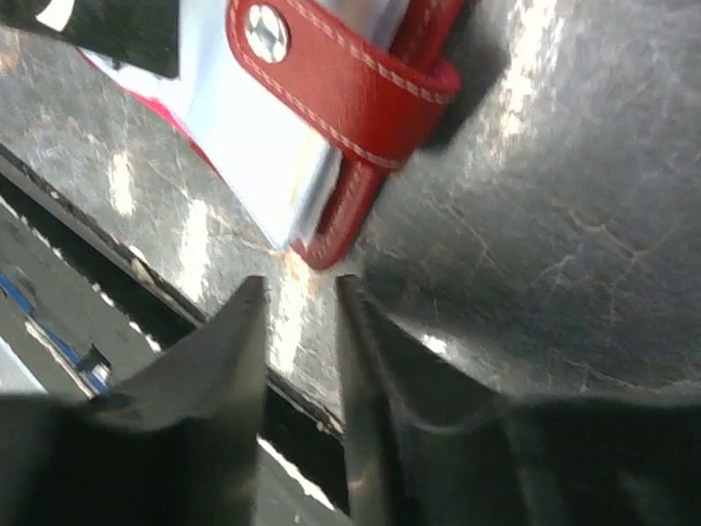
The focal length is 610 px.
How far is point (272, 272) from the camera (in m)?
0.175
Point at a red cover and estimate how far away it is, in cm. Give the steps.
Position in the image: (365, 93)
Opposite edges: (226, 13), (458, 86)
Apparent size = √((458 − 226)² + (86 − 13)²) = 243 px
Physical size ≈ 4.4 cm
Distance = focal length × physical size / apparent size = 610 × 4.4 / 243 = 11.0 cm
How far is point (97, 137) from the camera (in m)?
0.219
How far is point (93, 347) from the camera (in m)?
0.289
